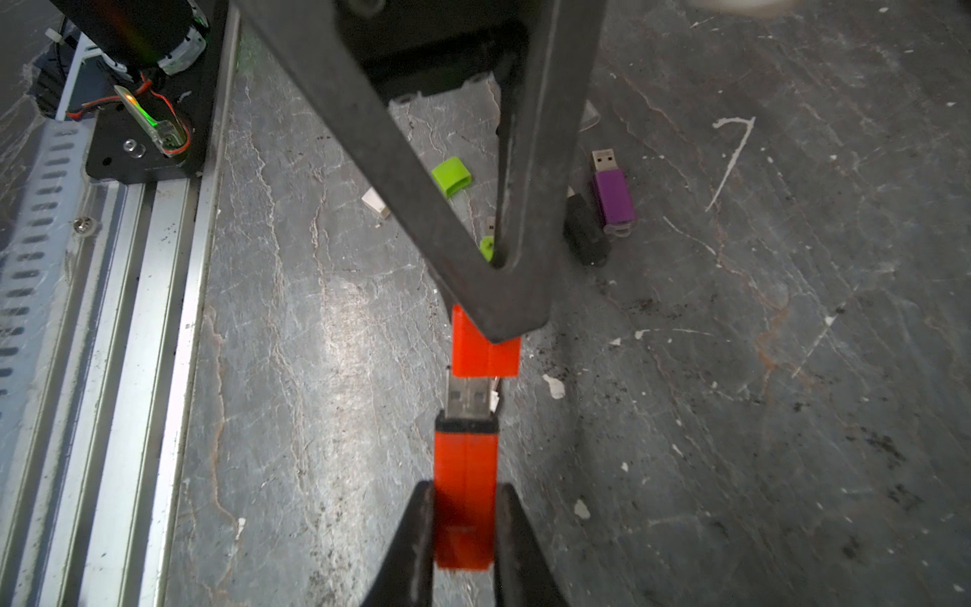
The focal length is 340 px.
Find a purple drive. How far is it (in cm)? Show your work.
Position in the image: (613, 197)
Endpoints: (603, 149), (623, 236)
Apparent span = sqrt((623 - 603)**2 + (236 - 149)**2) = 89 px
Actual span ~ 5.0 cm
Depth = focal length * actual span / apparent span = 340 * 5.0 / 89 = 19.1 cm
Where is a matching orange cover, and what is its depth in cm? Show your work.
Position in the image: (486, 358)
Endpoints: (452, 341), (521, 343)
Apparent span = sqrt((521 - 452)**2 + (343 - 341)**2) = 69 px
Actual span ~ 1.6 cm
Depth = focal length * actual span / apparent span = 340 * 1.6 / 69 = 7.9 cm
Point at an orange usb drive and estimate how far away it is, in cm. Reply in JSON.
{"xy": [465, 458], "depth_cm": 9.0}
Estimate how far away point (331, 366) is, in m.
0.181
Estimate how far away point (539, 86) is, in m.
0.061
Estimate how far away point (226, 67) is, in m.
0.242
